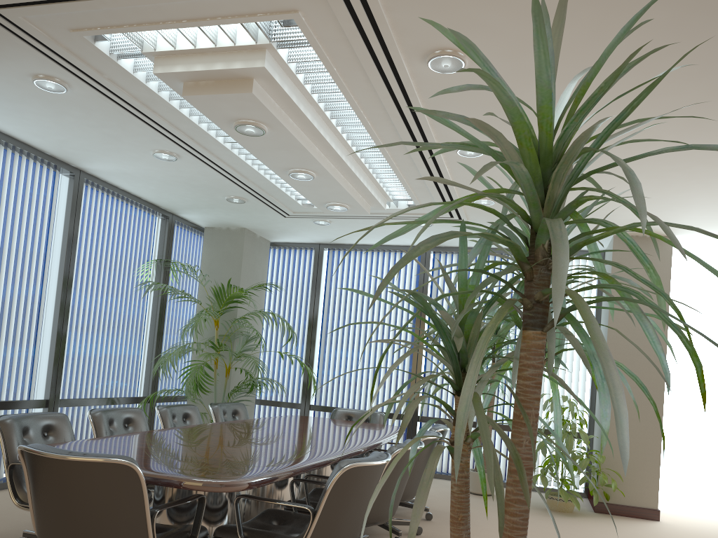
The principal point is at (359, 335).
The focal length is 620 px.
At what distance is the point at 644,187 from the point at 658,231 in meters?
1.56

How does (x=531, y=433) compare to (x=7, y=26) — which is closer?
(x=531, y=433)

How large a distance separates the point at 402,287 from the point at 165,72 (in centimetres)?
520

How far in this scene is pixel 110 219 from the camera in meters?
6.76

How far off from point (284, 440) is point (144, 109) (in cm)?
258

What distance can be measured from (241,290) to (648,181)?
4143 mm

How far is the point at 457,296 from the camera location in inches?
54.4

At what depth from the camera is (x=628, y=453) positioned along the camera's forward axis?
2.83 ft

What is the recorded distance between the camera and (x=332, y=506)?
308 cm

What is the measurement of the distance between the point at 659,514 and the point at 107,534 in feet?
19.0

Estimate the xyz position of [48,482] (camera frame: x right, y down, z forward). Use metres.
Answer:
(-1.35, 0.64, 2.68)

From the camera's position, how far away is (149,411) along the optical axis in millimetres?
7430

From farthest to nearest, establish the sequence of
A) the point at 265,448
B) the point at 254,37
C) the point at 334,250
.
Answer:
the point at 334,250 → the point at 265,448 → the point at 254,37

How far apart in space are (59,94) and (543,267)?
426cm

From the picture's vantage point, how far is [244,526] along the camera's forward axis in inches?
134

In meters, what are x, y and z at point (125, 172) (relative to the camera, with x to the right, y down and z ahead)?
(-2.29, -1.59, 6.05)

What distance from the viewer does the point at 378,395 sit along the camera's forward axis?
27.7 ft

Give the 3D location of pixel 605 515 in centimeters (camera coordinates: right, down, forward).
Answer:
(260, 192, 653)

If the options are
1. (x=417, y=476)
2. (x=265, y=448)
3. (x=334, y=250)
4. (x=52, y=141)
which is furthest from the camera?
(x=334, y=250)

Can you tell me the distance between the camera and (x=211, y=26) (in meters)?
3.39

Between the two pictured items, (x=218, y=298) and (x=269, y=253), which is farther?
(x=269, y=253)

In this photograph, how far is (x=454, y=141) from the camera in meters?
4.53

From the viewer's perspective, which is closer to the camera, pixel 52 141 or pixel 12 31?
pixel 12 31
